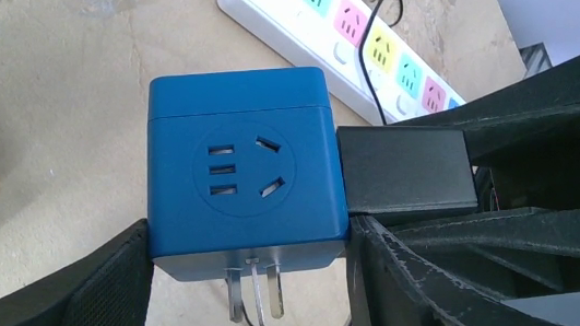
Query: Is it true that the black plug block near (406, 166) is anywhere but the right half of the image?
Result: no
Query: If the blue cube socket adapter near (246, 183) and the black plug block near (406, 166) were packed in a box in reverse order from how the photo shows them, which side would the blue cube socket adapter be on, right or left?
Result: right
